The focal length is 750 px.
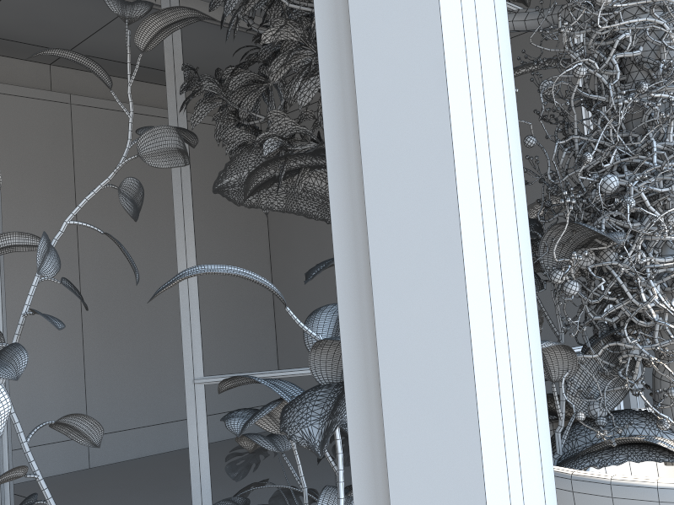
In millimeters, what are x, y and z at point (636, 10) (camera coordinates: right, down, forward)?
(419, -339, 1042)

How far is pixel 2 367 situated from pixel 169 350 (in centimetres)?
745

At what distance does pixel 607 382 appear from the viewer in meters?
1.06

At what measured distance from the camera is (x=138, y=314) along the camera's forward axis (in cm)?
815

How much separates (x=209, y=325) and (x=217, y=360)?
1.39 feet

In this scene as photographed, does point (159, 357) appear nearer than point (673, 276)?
No

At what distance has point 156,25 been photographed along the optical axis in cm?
129

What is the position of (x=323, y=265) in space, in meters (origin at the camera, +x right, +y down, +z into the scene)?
(-0.02, 0.02, 1.18)

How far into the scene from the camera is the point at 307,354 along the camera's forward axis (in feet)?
29.5

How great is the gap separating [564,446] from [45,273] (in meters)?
0.80

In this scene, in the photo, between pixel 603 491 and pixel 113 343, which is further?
pixel 113 343

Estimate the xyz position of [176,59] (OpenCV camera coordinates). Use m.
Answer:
(-0.45, -0.54, 2.11)

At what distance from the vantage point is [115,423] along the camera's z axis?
25.7 ft

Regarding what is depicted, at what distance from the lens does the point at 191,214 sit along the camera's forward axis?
81.7 inches

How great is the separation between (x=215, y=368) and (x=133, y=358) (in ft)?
3.47

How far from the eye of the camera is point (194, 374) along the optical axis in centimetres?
203

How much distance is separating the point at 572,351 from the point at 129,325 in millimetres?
7551

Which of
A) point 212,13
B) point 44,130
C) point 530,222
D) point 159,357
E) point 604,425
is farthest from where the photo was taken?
point 159,357

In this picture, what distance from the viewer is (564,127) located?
1172 millimetres

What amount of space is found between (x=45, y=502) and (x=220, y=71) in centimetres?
119

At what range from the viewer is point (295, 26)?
58.1 inches

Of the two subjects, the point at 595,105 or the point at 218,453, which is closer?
the point at 595,105

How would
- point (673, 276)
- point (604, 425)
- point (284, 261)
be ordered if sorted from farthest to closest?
point (284, 261)
point (604, 425)
point (673, 276)
